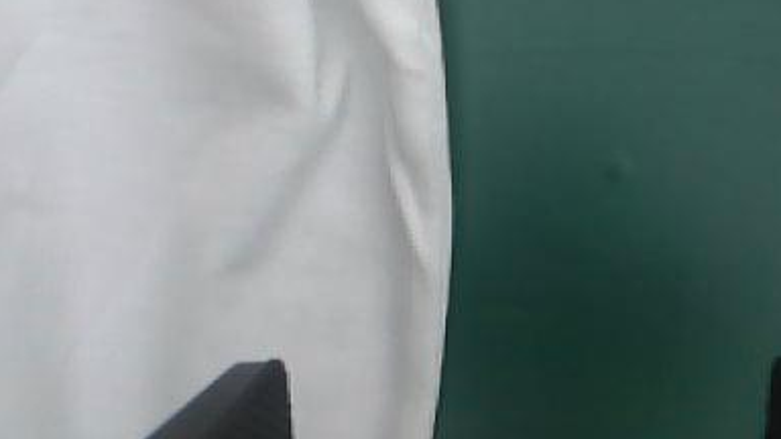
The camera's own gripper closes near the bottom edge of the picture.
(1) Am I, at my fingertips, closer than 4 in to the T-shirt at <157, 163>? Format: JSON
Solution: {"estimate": false}
